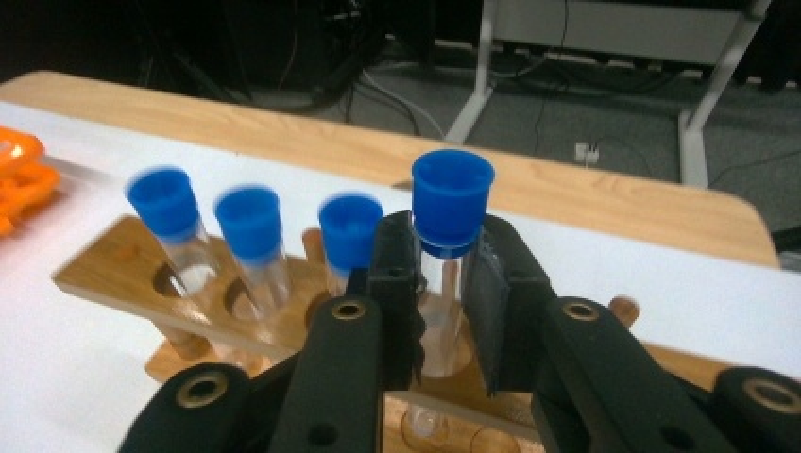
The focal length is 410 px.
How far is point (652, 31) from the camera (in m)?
1.298
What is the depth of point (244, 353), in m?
0.188
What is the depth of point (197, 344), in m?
0.192
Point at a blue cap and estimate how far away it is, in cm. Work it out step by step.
Pixel: (246, 212)
Opposite edges: (248, 187), (248, 263)
Size in pixels = 263 - 187 = 76 px
True size: about 2.1 cm
Depth = focal length * true size / size in pixels = 410 * 2.1 / 76 = 11.3 cm
